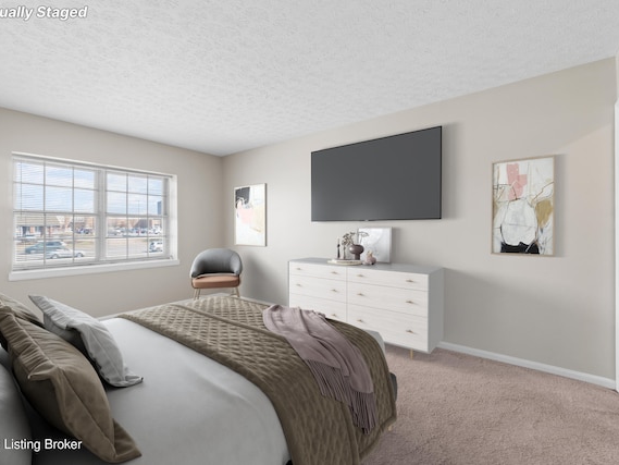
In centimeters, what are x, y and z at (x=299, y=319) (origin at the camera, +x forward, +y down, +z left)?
(208, 56, 6)

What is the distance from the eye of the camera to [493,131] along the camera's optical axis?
3.00m

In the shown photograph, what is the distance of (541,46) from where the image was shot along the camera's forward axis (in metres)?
2.34

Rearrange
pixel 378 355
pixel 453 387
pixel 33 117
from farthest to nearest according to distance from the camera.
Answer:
pixel 33 117 → pixel 453 387 → pixel 378 355

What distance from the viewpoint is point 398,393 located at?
7.88ft

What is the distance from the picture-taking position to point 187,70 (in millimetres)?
2625

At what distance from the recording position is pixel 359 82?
2.88 m

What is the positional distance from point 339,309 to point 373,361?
5.68 feet

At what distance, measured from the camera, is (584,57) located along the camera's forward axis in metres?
2.48

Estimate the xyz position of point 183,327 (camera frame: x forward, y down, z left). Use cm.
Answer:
(193, 57, 76)

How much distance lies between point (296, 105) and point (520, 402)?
3.22 m

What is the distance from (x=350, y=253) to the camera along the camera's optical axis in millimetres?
3774

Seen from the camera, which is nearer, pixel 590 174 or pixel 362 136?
pixel 590 174

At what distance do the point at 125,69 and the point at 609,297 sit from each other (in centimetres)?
422

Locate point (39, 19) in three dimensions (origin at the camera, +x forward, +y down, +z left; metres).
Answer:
(2.01, -1.33, 1.69)

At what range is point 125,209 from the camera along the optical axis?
465cm

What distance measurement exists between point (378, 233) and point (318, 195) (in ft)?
3.30

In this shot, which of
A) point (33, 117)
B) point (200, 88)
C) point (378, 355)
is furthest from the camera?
point (33, 117)

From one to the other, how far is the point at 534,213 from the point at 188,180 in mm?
4604

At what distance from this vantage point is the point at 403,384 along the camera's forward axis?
2.54 metres

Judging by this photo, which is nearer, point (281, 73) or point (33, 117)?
point (281, 73)

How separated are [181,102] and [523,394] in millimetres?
3951
